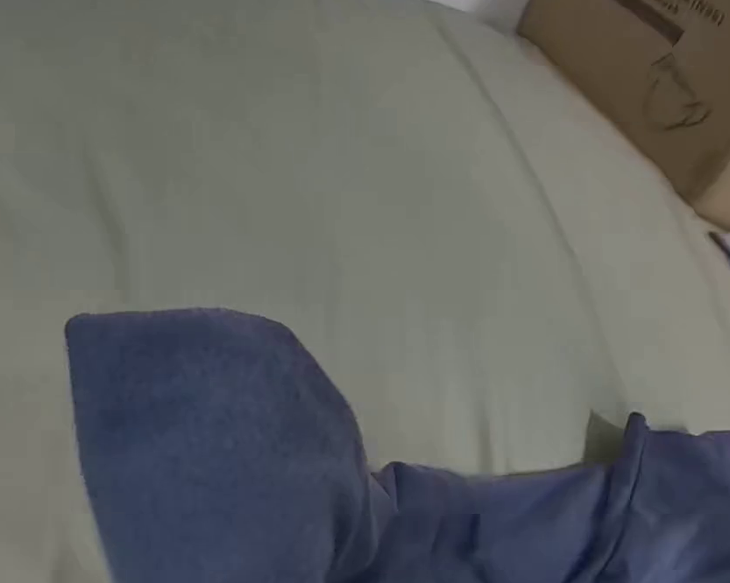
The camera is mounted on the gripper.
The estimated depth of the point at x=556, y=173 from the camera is 0.520 m.
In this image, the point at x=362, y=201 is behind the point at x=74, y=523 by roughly 0.195 m.
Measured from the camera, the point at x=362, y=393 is 0.249 m away.
